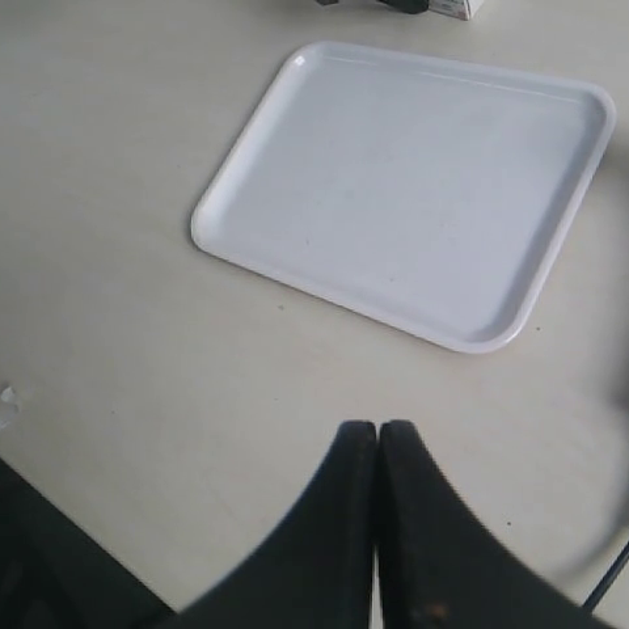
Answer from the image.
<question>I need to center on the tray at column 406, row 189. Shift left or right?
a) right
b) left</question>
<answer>a) right</answer>
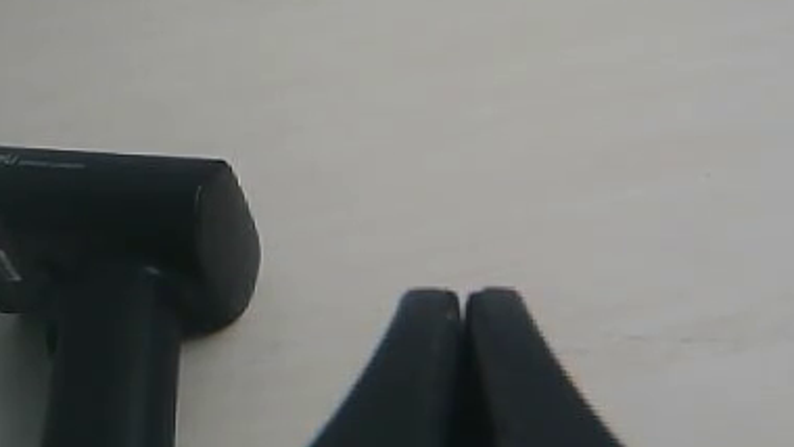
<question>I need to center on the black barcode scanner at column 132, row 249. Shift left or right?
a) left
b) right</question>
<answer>a) left</answer>
